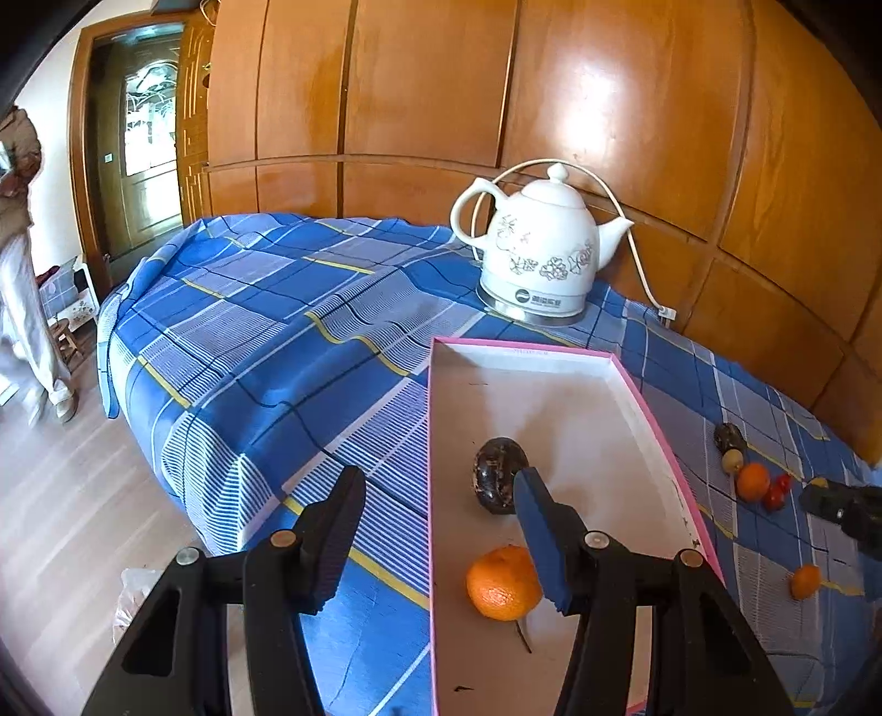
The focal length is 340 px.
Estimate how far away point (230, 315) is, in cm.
36.7
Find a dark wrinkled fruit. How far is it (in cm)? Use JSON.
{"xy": [498, 477], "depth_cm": 18.6}
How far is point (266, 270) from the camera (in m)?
0.47
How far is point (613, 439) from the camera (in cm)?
26.1
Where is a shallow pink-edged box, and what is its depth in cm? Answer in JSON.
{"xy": [588, 432], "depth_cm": 26.5}
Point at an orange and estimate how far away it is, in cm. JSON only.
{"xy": [503, 583], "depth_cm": 13.7}
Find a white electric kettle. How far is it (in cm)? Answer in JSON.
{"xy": [542, 258], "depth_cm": 35.3}
